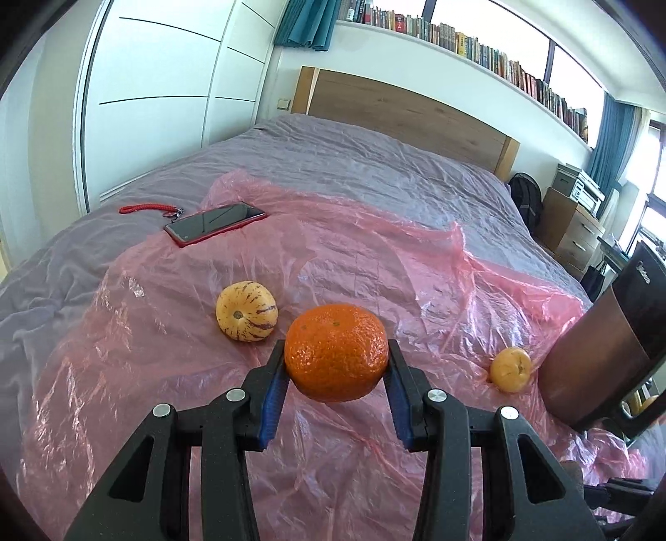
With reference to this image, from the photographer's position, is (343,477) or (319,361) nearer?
(319,361)

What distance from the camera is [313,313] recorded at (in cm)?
10.6

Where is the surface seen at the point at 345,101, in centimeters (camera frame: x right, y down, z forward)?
(7.4, -113.2, 132.2)

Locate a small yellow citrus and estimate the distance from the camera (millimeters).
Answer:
(511,369), 207 millimeters

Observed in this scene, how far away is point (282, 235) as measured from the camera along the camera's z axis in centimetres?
32.0

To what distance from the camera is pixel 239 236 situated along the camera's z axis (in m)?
0.31

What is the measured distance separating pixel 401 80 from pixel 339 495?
6.080 feet

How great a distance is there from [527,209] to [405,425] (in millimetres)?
1899

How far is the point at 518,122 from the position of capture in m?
1.20

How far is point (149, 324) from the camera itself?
0.576ft

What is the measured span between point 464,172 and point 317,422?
54.38 inches

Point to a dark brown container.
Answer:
(600, 354)

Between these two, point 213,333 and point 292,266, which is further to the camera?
point 292,266

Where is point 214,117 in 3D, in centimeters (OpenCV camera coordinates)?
(-59.6, -82.1, 98.5)

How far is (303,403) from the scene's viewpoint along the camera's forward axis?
6.50 inches

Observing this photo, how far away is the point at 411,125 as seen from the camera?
53.07 inches

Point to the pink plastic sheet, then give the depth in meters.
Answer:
[375, 250], 0.326 meters

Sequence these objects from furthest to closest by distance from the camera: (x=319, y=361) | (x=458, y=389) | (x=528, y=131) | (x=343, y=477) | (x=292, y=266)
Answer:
(x=528, y=131) > (x=292, y=266) > (x=458, y=389) > (x=343, y=477) > (x=319, y=361)

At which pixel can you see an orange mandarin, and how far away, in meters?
(336, 352), 0.091 meters

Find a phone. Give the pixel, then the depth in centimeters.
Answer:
[214, 223], 34.7 centimeters

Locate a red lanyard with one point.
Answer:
(148, 208)

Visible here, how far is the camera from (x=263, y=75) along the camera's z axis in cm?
125.2

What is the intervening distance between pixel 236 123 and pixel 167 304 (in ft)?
4.85
